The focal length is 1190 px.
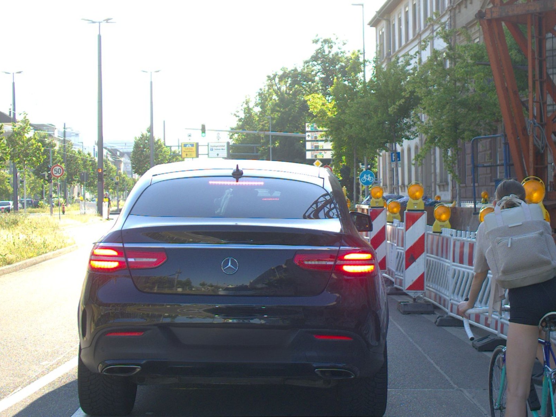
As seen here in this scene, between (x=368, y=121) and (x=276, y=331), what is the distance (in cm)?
3679

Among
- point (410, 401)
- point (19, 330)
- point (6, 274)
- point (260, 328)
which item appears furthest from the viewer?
point (6, 274)

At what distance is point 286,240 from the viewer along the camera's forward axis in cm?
700

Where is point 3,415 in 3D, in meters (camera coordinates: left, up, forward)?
(1.85, -1.39, 8.07)

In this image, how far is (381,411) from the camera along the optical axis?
7.74 metres

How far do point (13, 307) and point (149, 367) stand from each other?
877 centimetres

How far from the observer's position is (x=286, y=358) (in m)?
6.99

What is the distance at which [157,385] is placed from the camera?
25.9 feet

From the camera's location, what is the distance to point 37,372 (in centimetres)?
996

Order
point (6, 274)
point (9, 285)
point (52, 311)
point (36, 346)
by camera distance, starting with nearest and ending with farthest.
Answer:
point (36, 346) < point (52, 311) < point (9, 285) < point (6, 274)

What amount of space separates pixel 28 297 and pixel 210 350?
10.3 metres

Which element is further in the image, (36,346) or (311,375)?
(36,346)

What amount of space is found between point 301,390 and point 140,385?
42.3 inches

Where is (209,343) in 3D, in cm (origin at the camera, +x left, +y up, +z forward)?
(40, -79, 703)

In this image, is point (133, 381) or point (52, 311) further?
point (52, 311)

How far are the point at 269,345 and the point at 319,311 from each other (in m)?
0.36

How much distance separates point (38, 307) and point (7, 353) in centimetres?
438

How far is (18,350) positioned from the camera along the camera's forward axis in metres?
11.3

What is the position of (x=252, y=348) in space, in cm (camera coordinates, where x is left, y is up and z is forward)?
(15, -82, 705)

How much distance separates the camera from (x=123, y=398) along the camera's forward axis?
7661 millimetres

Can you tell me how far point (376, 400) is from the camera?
766 cm

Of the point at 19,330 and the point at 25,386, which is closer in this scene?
the point at 25,386

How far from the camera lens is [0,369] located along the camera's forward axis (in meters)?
10.2
